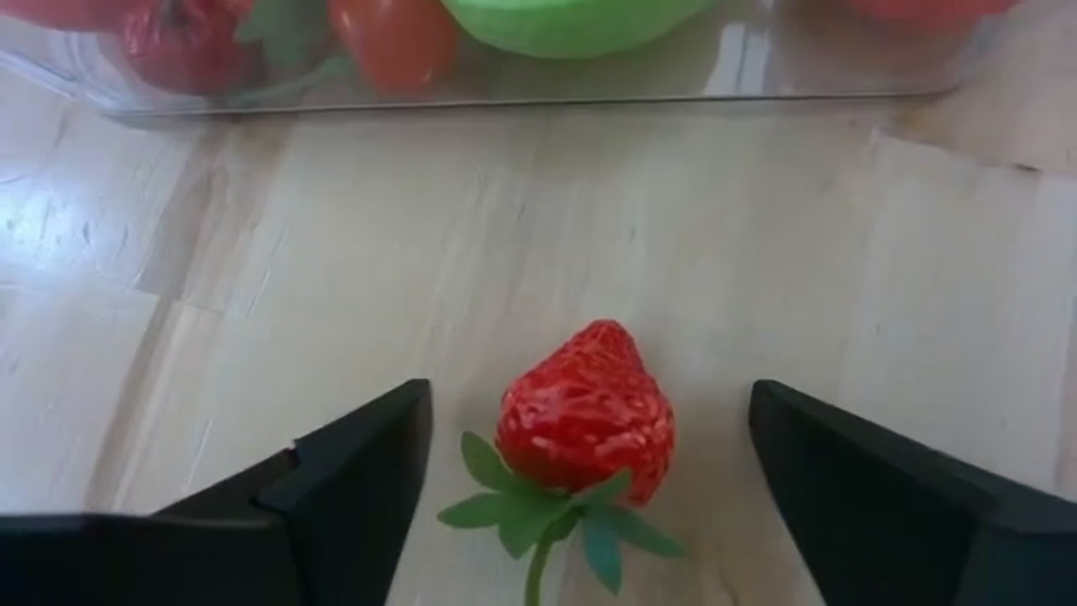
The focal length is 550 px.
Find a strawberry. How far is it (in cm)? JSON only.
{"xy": [584, 426], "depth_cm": 8.7}
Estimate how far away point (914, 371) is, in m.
0.112
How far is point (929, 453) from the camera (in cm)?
7.4
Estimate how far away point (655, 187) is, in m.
0.121
